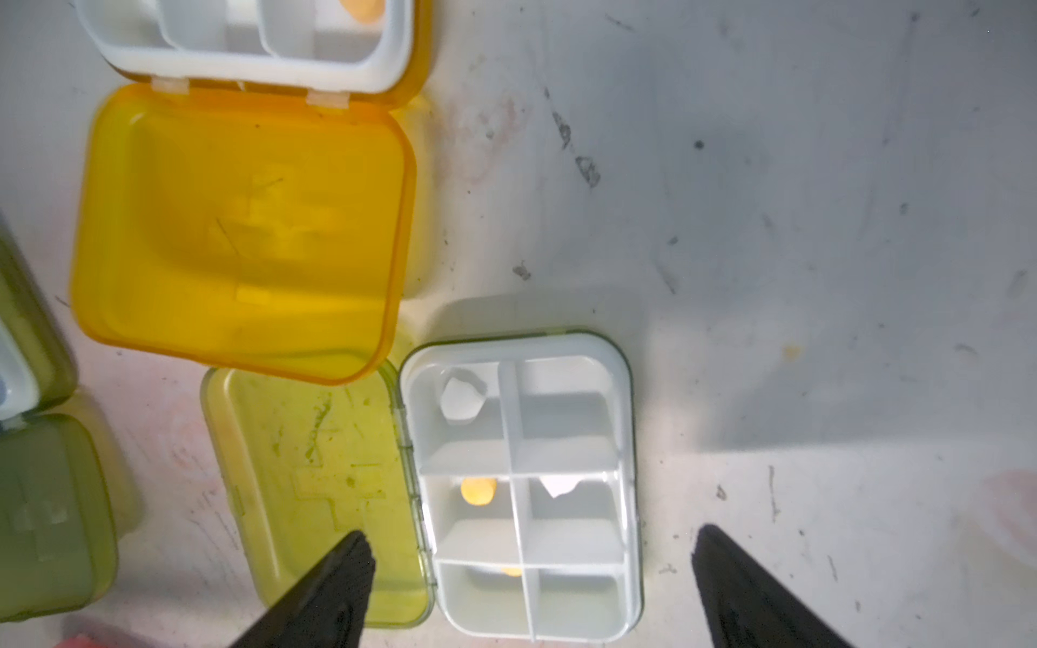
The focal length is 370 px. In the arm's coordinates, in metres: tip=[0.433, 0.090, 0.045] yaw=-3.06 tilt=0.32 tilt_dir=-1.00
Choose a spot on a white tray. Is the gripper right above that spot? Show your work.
White tray: at (552, 424)
Spot straight below the gripper: (538, 474)
Gap right in the picture: about 0.005 m
Gap up in the picture: about 0.018 m
Picture right, in the arm's axes = (cos(yaw), sin(yaw)) = (cos(-3.06), sin(-3.06)) = (-0.997, -0.082)
Picture up, in the arm's axes = (-sin(yaw), cos(yaw)) = (0.082, -0.997)
Move = gap right * picture right + gap up * picture up = 0.005 * (-0.997, -0.082) + 0.018 * (0.082, -0.997) = (-0.004, -0.018) m
Goal = tip + move = (0.433, 0.090) + (-0.004, -0.018) = (0.429, 0.072) m
Length of the move = sqrt((-0.004)^2 + (-0.018)^2) = 0.018 m
Lined up (within 0.02 m)? 0.018 < 0.02, so yes
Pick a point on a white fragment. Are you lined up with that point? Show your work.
White fragment: at (462, 399)
Spot straight below the gripper: (538, 474)
Gap right in the picture: about -0.026 m
Gap up in the picture: about 0.024 m
Picture right, in the arm's axes = (cos(yaw), sin(yaw)) = (cos(-3.06), sin(-3.06)) = (-0.997, -0.082)
Picture up, in the arm's axes = (-sin(yaw), cos(yaw)) = (0.082, -0.997)
Move = gap right * picture right + gap up * picture up = -0.026 * (-0.997, -0.082) + 0.024 * (0.082, -0.997) = (0.028, -0.022) m
Goal = tip + move = (0.433, 0.090) + (0.028, -0.022) = (0.461, 0.068) m
Length of the move = sqrt(0.028^2 + (-0.022)^2) = 0.036 m
Lined up (within 0.02 m)? 0.036 >= 0.02, so no
